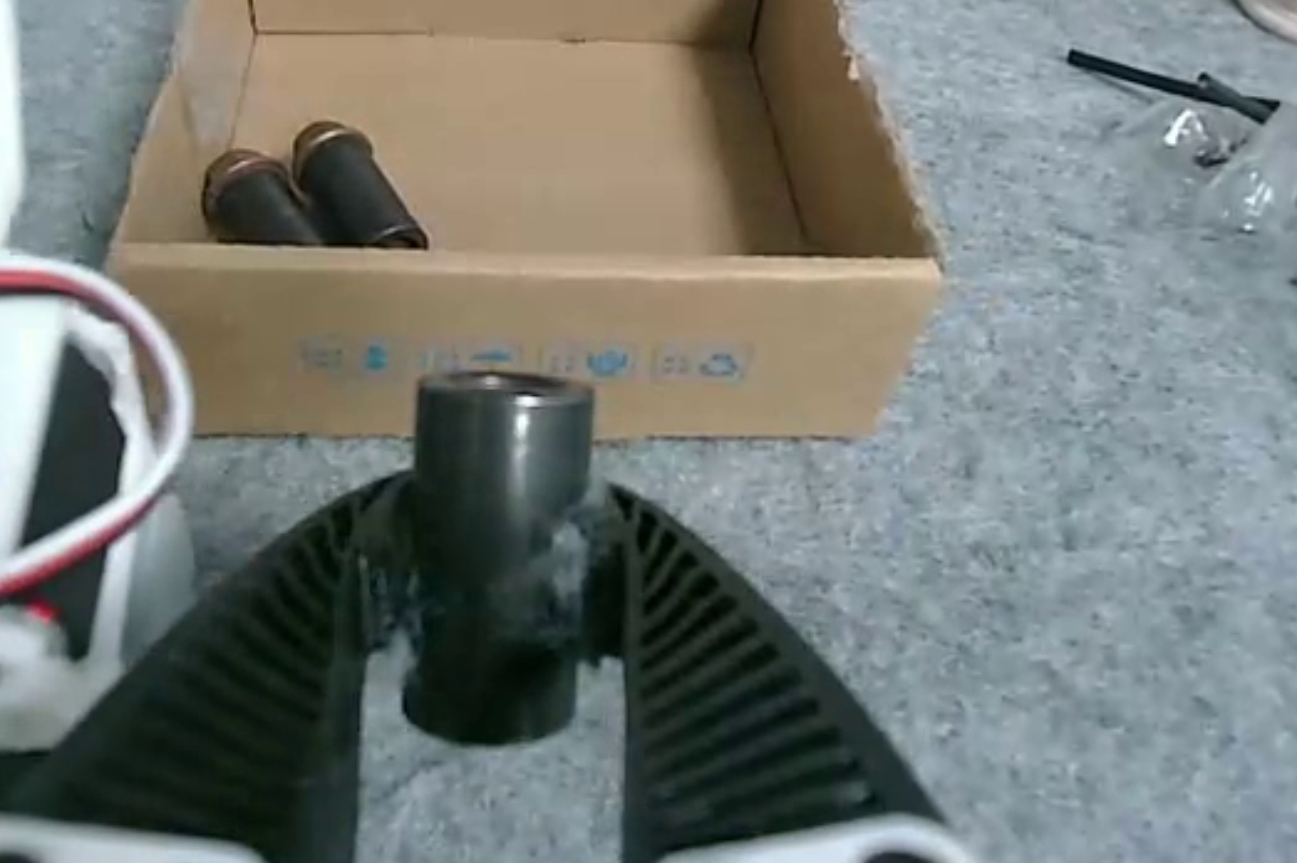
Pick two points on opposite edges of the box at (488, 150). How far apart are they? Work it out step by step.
Actual size ≈ 15.3 cm
Edge pixels: (141, 146), (905, 156)
Apparent size = √((905 − 141)² + (156 − 146)²) = 764 px
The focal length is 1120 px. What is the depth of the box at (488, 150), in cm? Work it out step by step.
Distance from the camera = focal length × actual size / apparent size = 1120 × 15.3 / 764 = 22.4 cm
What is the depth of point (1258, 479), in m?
0.24
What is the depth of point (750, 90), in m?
0.32
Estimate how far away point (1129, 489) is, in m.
0.24
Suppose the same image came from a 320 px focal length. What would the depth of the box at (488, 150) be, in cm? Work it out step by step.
Distance from the camera = focal length × actual size / apparent size = 320 × 15.3 / 764 = 6.4 cm
